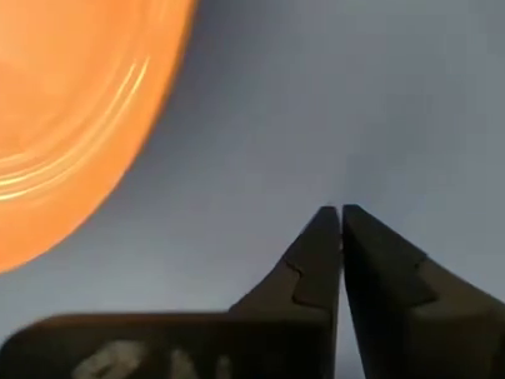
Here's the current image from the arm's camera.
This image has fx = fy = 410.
| fingertip plane to the plate at (19, 83) | 4 centimeters. |
| the plate at (19, 83) vertical misalignment, end effector frame | 3 centimeters up. |
| the plate at (19, 83) sideways correction | 11 centimeters left. |
